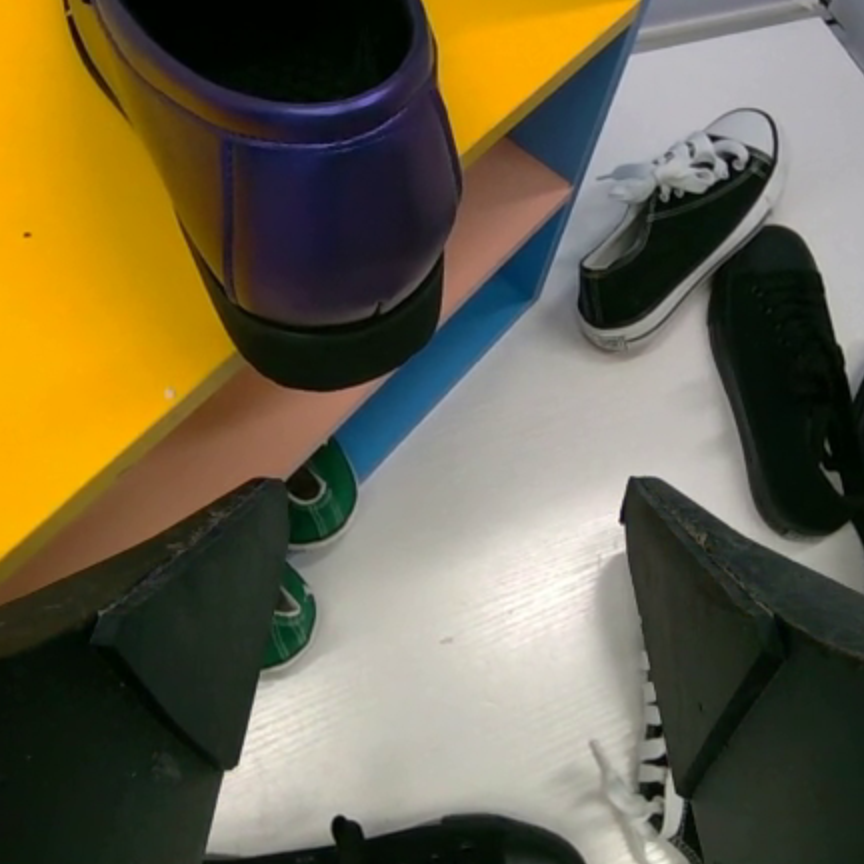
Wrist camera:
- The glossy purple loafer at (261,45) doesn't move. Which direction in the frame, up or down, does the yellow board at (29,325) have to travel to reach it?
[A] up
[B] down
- A
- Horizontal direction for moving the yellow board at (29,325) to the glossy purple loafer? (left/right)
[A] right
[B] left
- A
